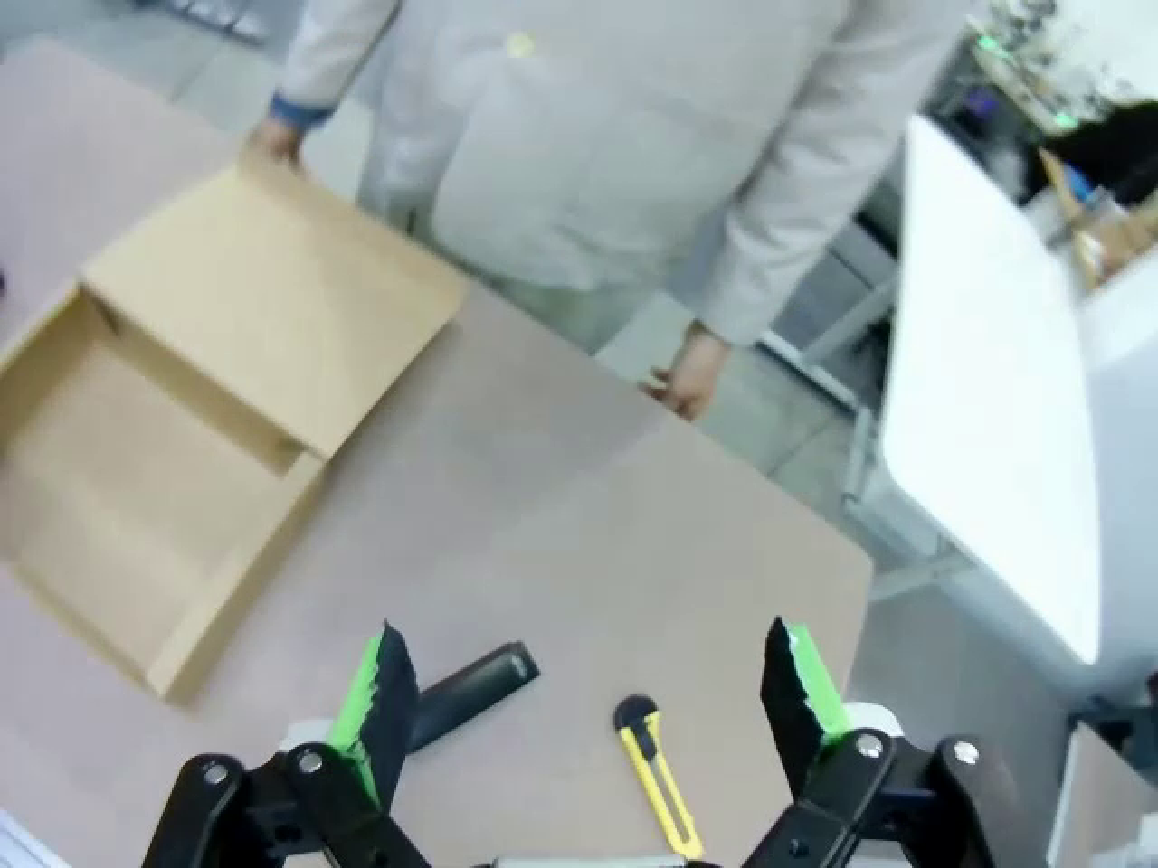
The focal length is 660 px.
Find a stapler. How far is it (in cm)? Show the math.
Location: (467, 689)
Edges: (452, 674), (477, 715)
Size in pixels = √((477 − 452)² + (715 − 674)²) = 48 px
Actual size ≈ 3.1 cm
Depth = focal length × actual size / size in pixels = 660 × 3.1 / 48 = 42.6 cm
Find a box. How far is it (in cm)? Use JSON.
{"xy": [274, 299], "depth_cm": 42.0}
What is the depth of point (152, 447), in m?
0.418
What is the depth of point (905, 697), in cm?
155.6
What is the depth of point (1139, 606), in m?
1.464
